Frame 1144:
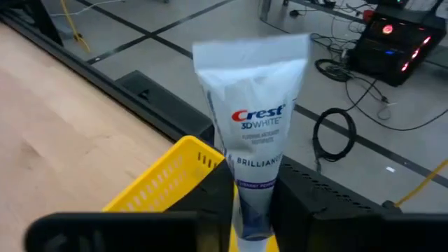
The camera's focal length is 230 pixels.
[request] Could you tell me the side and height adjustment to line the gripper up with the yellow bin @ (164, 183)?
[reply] left 2.7 in, down 2.9 in
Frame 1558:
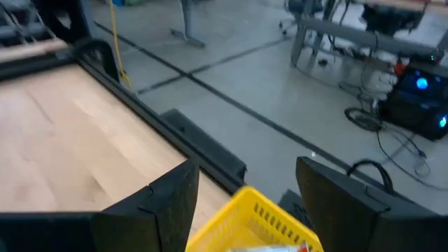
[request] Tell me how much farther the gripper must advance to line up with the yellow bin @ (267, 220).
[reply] ~3.5 in
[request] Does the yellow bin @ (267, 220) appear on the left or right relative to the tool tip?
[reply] right
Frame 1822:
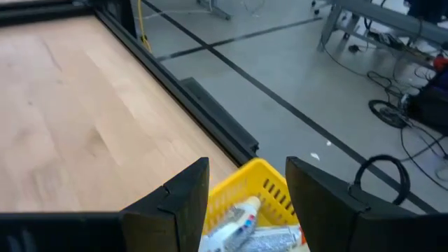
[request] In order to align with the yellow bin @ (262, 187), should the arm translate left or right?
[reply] right
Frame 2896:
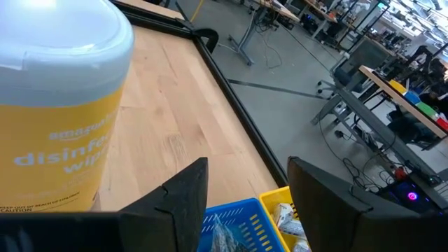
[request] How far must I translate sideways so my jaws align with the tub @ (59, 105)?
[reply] left 3.9 in
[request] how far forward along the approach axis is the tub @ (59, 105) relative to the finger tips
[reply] ~0.8 in
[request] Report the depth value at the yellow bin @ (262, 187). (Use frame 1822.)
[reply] ~8.5 in
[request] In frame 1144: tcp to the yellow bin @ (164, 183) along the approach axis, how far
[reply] ~3.5 in
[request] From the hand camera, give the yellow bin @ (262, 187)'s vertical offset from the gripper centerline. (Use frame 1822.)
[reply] down 2.9 in
